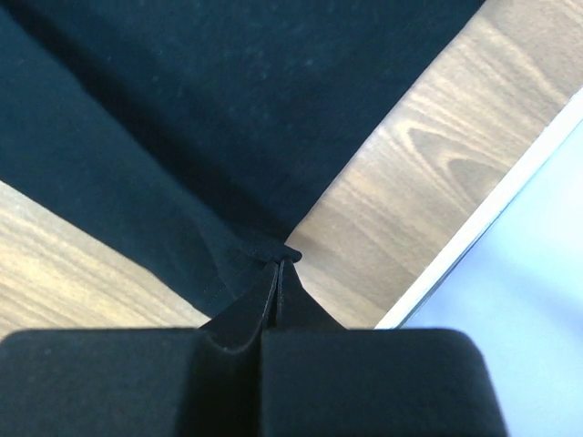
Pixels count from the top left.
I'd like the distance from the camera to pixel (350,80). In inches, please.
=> around 7.0 inches
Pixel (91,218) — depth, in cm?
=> around 19.4 centimetres
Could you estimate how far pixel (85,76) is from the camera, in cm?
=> around 17.5 centimetres
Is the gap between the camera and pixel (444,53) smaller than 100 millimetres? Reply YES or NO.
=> NO
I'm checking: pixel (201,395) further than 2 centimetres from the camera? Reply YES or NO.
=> YES
